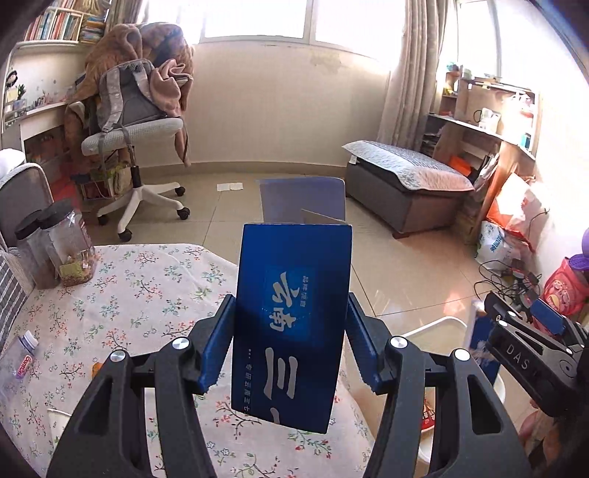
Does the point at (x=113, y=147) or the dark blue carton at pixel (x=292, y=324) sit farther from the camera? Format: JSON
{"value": "point at (x=113, y=147)"}
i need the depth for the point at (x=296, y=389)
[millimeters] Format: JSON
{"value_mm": 91}
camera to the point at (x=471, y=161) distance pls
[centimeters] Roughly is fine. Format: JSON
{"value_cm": 122}
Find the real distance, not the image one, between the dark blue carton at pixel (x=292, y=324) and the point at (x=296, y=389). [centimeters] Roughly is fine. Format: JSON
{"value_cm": 3}
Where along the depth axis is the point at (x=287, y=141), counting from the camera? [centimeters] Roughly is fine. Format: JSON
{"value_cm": 161}
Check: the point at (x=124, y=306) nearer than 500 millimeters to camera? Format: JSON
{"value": true}
